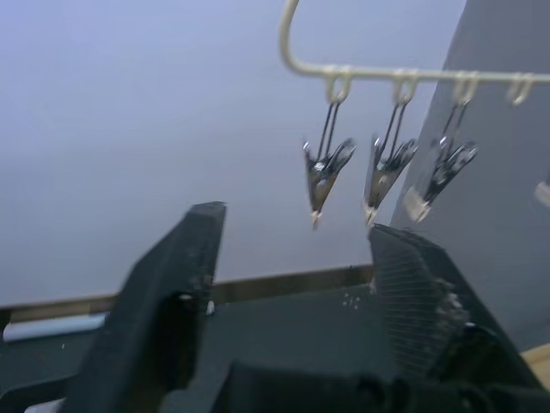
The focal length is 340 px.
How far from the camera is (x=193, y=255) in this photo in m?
0.074

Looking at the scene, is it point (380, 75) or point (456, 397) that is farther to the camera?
point (380, 75)

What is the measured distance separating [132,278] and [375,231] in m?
0.072

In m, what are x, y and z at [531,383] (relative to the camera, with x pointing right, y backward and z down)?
(0.048, -0.062, 0.033)

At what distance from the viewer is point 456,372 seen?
0.229 ft

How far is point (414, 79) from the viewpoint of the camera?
19.4cm

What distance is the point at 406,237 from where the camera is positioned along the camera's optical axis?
91 millimetres

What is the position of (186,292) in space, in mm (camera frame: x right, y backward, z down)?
(-18, -69, 17)

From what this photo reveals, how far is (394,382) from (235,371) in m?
0.026

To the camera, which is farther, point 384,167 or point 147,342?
point 384,167

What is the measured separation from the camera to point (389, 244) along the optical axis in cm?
9.5

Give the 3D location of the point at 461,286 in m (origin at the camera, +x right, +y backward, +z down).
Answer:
(0.040, -0.072, 0.017)

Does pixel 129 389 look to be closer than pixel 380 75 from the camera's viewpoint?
Yes

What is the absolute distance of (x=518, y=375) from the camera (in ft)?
0.206

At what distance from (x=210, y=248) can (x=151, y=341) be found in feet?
0.075

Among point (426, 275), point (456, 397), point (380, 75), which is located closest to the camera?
point (456, 397)

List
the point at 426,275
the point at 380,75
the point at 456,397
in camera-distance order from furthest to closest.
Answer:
1. the point at 380,75
2. the point at 426,275
3. the point at 456,397

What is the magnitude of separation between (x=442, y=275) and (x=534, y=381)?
24mm

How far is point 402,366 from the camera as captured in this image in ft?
0.266

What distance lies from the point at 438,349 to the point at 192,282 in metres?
0.053

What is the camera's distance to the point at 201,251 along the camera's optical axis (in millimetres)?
76

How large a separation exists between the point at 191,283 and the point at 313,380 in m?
0.031

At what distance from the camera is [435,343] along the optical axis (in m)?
0.071
